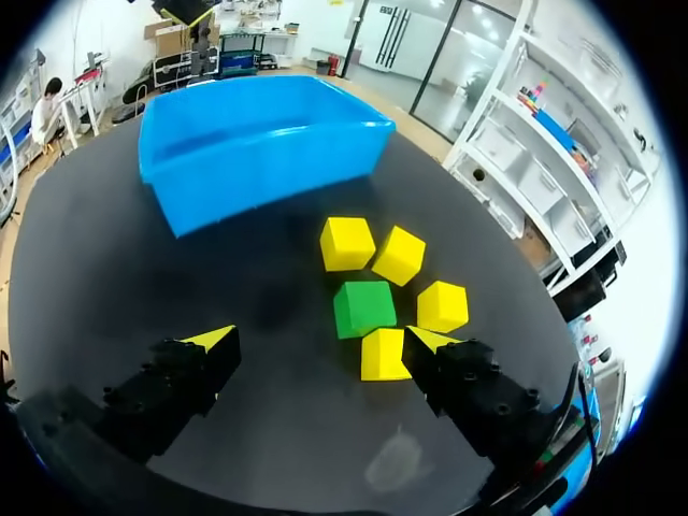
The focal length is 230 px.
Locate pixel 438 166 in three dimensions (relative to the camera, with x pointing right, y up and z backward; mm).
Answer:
(172, 135, -316)

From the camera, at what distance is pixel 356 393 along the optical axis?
122mm

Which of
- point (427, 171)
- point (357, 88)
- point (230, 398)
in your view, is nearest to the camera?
point (230, 398)

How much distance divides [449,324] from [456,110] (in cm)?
330.9

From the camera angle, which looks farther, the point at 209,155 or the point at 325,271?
the point at 325,271

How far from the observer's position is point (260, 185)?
167 mm

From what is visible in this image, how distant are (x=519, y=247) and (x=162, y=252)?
172.1 cm

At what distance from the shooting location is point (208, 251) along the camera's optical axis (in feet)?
0.502

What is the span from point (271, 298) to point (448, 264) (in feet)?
0.542

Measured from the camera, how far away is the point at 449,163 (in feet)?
3.969

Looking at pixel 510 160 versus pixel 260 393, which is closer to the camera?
pixel 260 393

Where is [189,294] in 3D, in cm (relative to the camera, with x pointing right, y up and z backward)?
(-9.6, -3.0, -13.2)

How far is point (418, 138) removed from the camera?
2.149m

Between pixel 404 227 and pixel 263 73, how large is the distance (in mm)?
3946

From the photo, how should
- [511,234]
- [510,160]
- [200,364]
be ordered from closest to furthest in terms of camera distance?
[200,364], [510,160], [511,234]

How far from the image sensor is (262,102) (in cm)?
24.7

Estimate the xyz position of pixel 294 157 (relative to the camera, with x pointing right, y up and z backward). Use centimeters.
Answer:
(-2.8, 7.2, -16.3)

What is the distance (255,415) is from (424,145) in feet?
8.290

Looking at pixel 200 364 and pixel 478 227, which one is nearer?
pixel 200 364

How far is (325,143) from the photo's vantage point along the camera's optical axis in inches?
6.63

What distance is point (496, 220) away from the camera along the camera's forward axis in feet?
0.917

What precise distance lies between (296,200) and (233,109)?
0.168 metres

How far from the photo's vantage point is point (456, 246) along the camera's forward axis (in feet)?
0.717
